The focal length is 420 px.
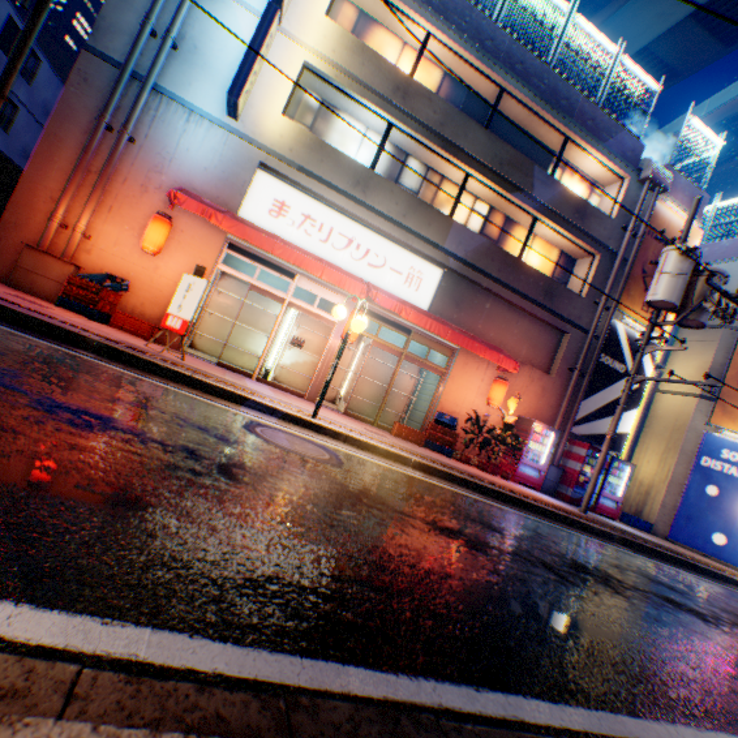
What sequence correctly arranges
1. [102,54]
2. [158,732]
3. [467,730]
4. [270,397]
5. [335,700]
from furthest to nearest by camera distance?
[102,54] > [270,397] > [467,730] > [335,700] > [158,732]

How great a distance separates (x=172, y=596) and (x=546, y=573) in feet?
12.4

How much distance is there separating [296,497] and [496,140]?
44.5 ft

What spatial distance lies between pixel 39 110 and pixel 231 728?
35.0m

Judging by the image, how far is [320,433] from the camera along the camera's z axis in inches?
283

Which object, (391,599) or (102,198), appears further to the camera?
(102,198)

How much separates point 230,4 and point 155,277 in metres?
7.10

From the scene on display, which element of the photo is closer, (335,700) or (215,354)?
(335,700)

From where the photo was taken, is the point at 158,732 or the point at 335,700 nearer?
the point at 158,732

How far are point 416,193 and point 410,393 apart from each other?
6624 millimetres

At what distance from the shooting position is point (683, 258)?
11.3 m

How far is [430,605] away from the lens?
2.27m

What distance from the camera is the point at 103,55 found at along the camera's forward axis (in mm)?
9677

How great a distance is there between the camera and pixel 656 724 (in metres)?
2.00

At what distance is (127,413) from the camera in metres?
3.59

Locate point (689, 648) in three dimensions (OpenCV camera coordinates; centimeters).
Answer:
(266, 233, 350)

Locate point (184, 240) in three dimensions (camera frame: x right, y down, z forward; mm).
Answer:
(-4661, -3228, 10456)

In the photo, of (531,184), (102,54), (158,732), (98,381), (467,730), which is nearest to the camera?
(158,732)

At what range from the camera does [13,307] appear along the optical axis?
5.88m

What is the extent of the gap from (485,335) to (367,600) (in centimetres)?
1252

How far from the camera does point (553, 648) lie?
7.80ft

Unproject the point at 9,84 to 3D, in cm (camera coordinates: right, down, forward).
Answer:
(-628, -497, 721)

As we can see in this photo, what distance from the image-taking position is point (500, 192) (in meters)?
13.4
